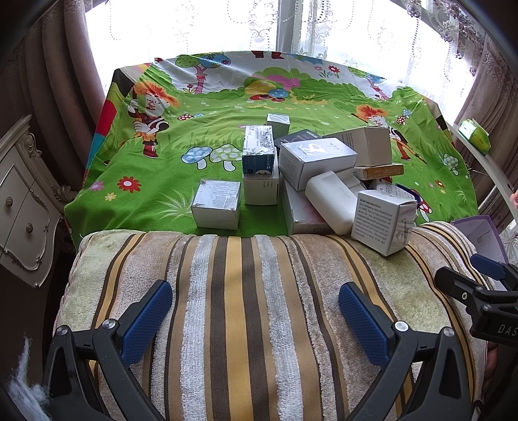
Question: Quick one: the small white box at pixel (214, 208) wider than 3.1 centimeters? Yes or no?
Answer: Yes.

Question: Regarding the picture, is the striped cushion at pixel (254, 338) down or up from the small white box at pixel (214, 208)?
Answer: down

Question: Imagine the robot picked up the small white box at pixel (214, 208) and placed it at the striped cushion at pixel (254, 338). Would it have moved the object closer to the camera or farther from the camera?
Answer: closer

